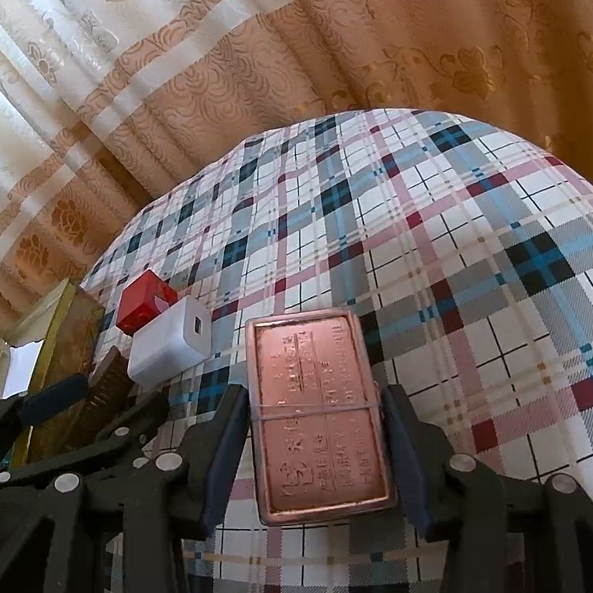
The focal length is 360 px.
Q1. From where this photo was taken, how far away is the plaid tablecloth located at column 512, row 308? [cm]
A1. about 11.3 cm

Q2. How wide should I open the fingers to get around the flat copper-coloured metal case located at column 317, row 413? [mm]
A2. about 40 mm

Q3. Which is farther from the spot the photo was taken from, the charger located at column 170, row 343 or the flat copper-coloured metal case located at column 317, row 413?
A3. the charger

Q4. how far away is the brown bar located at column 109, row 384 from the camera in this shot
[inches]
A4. about 7.8 in

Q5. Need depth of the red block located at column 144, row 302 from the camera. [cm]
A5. about 21.2 cm

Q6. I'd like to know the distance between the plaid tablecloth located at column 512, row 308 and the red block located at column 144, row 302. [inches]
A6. about 8.1 in

